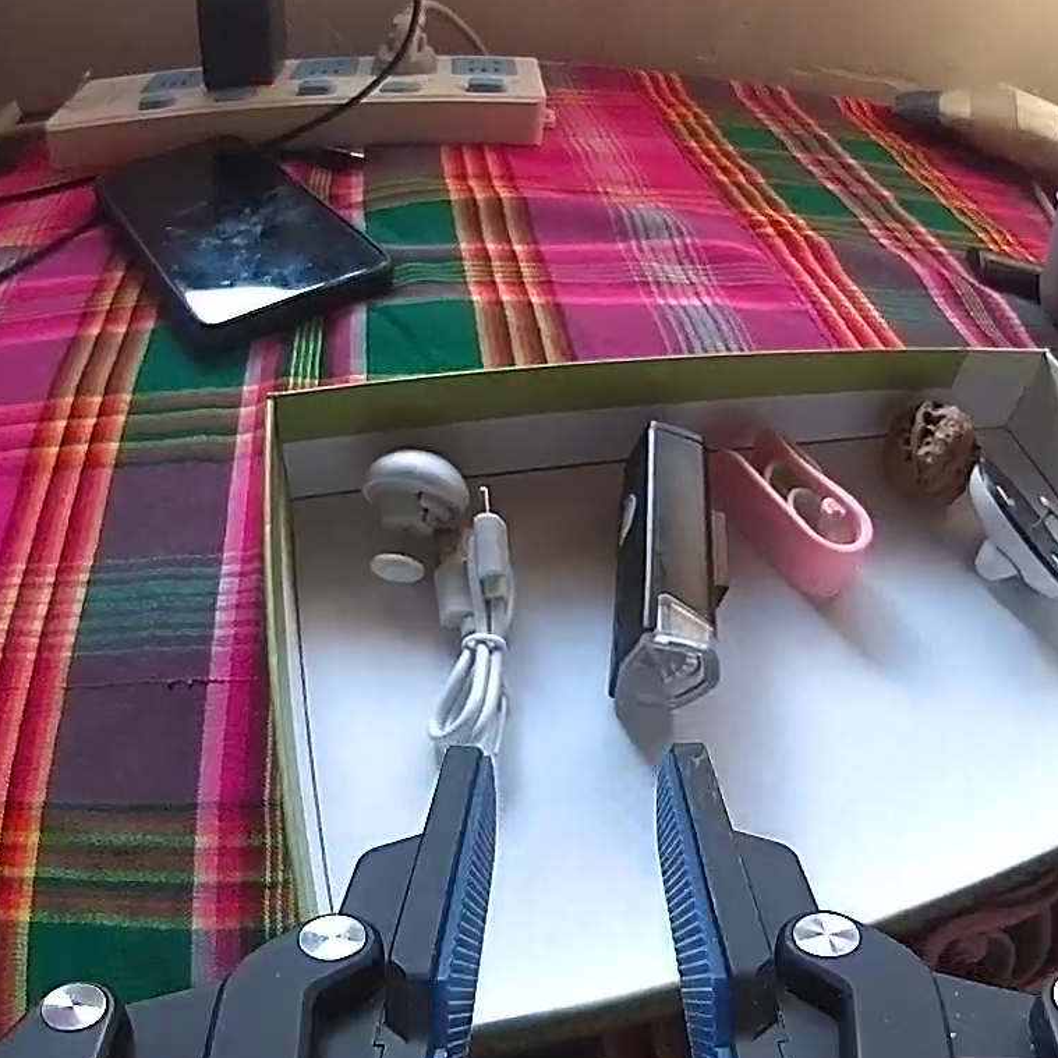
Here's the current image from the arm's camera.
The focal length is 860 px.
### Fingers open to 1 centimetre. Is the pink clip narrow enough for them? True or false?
false

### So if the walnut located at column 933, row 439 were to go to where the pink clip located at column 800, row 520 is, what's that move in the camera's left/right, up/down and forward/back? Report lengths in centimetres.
left by 4.5 centimetres, down by 2.4 centimetres, back by 1.9 centimetres

